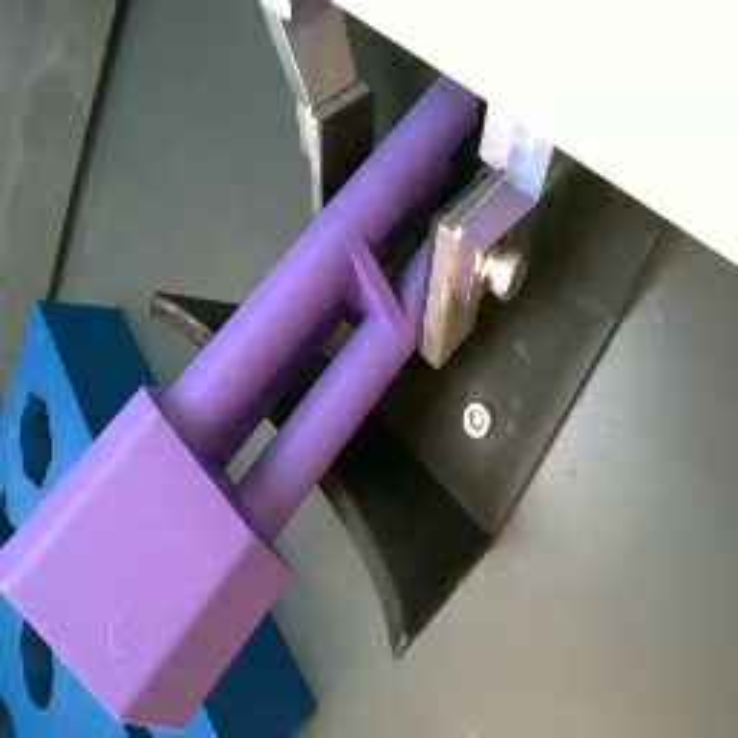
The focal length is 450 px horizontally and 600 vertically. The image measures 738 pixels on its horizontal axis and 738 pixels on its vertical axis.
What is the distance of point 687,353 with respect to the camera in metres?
0.138

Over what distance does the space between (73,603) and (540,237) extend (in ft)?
0.499

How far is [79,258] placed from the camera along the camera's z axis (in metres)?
0.331

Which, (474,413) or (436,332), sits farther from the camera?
(474,413)

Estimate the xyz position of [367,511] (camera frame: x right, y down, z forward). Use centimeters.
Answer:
(0.2, 3.1, 13.3)

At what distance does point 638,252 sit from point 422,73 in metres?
0.095

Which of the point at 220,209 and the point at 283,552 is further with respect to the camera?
the point at 220,209

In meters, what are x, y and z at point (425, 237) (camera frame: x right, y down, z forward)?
(0.025, -0.039, 0.175)

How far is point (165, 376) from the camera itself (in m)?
0.276

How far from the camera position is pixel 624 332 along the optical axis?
0.147 m

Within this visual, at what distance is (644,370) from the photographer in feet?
0.471

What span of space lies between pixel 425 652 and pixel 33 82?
1.152 feet

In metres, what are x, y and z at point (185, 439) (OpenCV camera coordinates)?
(-0.043, 0.012, 0.110)

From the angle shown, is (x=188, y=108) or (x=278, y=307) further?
(x=188, y=108)

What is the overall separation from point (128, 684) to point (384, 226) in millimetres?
108

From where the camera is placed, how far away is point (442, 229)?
113 mm

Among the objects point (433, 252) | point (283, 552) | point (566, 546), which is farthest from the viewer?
point (283, 552)

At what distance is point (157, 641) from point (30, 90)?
1.046ft

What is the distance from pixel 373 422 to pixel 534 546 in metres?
0.068

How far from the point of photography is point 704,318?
135 mm

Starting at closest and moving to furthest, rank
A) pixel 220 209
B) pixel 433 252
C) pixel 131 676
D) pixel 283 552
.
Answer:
1. pixel 131 676
2. pixel 433 252
3. pixel 283 552
4. pixel 220 209

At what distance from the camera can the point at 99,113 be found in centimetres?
31.2

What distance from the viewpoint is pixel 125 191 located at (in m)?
0.298
